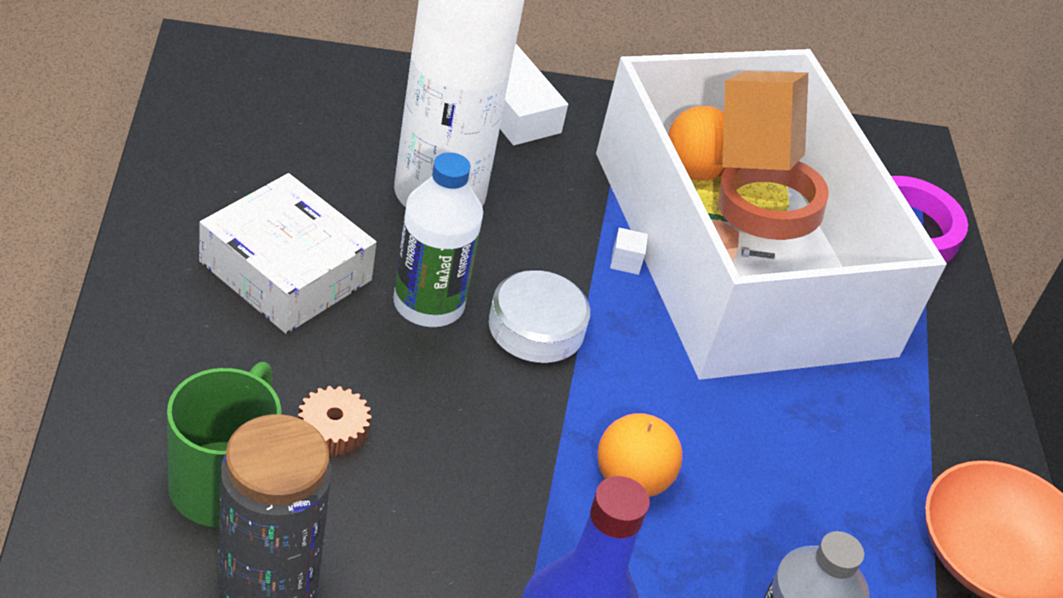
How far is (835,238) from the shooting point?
1452 millimetres

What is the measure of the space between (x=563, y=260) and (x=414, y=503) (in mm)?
317

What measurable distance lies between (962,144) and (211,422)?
1910 millimetres

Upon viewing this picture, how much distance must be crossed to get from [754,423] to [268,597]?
454mm

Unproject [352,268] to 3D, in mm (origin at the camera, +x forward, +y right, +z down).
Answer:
(1293, -154, -26)

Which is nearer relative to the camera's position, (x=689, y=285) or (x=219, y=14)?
(x=689, y=285)

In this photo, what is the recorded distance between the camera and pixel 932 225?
151.5 centimetres

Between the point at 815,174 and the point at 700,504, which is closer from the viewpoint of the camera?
the point at 700,504

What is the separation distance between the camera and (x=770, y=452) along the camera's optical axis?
1.269m

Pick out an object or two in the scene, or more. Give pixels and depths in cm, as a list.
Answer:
- mug (211, 427): 116.1 cm

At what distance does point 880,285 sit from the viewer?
1287 millimetres

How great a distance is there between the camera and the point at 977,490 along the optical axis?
4.118ft

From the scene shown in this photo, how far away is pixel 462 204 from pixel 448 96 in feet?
0.400

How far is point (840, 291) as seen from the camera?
127.7cm

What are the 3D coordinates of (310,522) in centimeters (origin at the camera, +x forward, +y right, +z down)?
(100.7, -14.8, 14.9)

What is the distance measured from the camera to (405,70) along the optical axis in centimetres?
154.9

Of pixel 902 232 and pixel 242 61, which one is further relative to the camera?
pixel 242 61

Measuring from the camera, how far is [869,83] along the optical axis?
2809 mm
